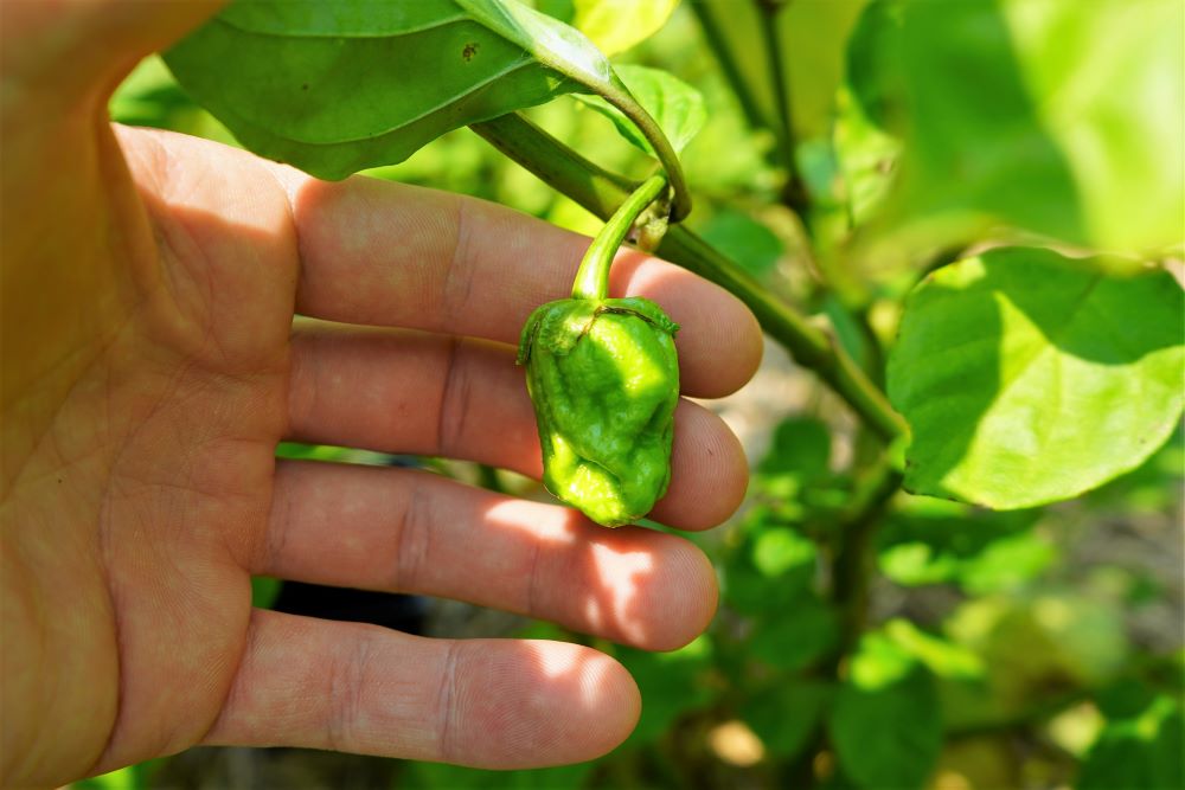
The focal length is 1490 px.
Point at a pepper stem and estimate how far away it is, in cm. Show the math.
Pixel: (614, 239)
Edge pixels: (576, 297), (657, 173)
Span in pixels = √((657 - 576)² + (297 - 173)²) = 148 px
Real span ≈ 2.1 cm
Distance from the camera = focal length · real span / span in pixels = 1490 · 2.1 / 148 = 21.1 cm
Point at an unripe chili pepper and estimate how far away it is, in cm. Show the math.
Pixel: (603, 386)
Edge pixels: (603, 524), (615, 213)
Span in pixels = √((615 - 603)² + (524 - 213)²) = 311 px
Real span ≈ 4.7 cm
Distance from the camera = focal length · real span / span in pixels = 1490 · 4.7 / 311 = 22.5 cm
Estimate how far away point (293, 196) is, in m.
0.255
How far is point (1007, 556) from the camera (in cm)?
30.4
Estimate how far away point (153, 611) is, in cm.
25.0
